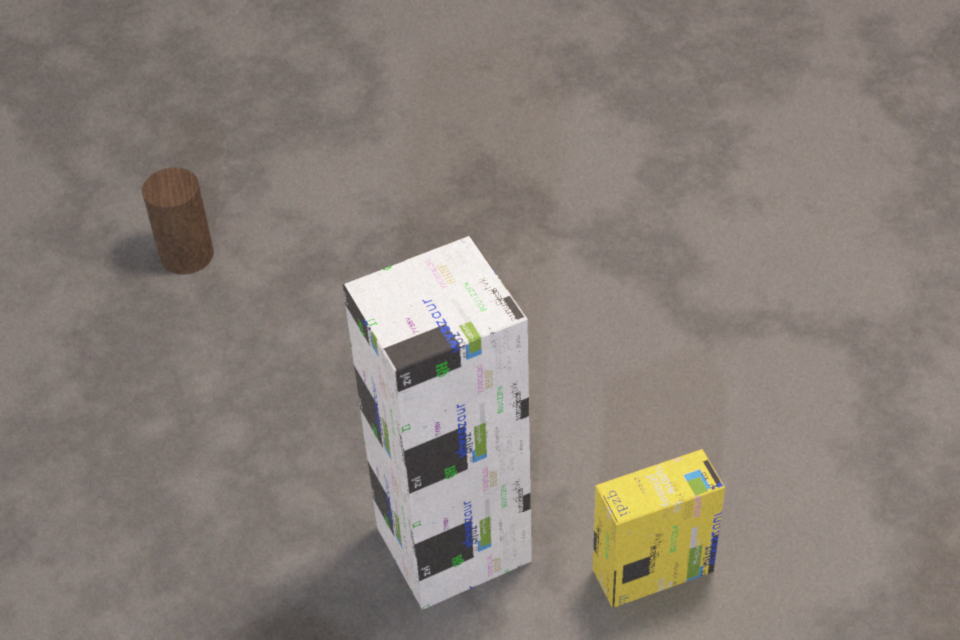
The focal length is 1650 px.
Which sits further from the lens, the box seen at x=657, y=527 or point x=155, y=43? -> point x=155, y=43
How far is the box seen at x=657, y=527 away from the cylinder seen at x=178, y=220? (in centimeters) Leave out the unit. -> 40.6
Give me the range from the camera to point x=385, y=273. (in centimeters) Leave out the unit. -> 85.3
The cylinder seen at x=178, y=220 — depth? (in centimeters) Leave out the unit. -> 112.4
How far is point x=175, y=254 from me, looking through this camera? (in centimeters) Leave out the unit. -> 114.8
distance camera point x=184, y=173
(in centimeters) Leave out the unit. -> 113.4
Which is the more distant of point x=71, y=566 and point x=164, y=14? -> point x=164, y=14
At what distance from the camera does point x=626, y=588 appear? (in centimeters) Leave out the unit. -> 96.5
